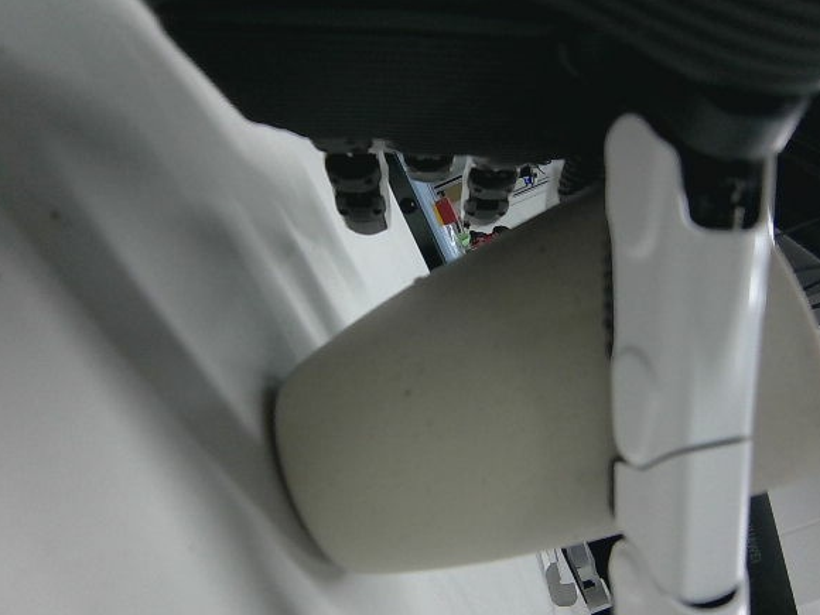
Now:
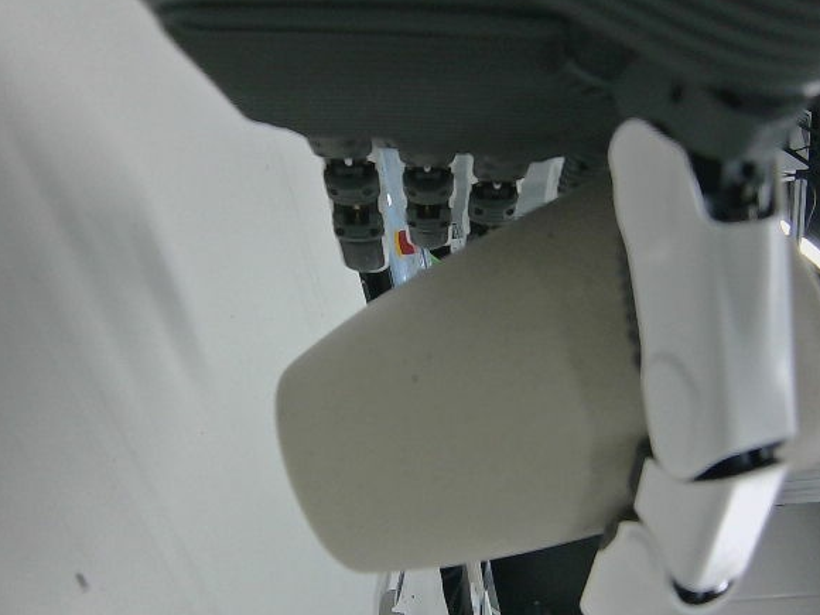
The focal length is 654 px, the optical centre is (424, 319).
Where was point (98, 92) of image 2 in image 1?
hidden
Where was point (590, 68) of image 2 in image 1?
on the gripper
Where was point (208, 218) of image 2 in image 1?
[342, 226]
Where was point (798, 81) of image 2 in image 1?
on the gripper
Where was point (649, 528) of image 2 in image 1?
on the gripper
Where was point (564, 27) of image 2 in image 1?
on the gripper
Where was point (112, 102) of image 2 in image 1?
hidden
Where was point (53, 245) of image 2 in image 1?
[283, 290]
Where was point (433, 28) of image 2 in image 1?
on the gripper
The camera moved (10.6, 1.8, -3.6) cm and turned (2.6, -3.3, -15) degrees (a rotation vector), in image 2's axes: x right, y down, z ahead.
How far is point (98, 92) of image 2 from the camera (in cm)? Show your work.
In image 1: hidden, so can't triangulate
Estimated depth ≈ 27.2 cm
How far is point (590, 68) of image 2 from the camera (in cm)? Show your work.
In image 1: it moves with the camera, so can't triangulate
Estimated depth ≈ 7.8 cm
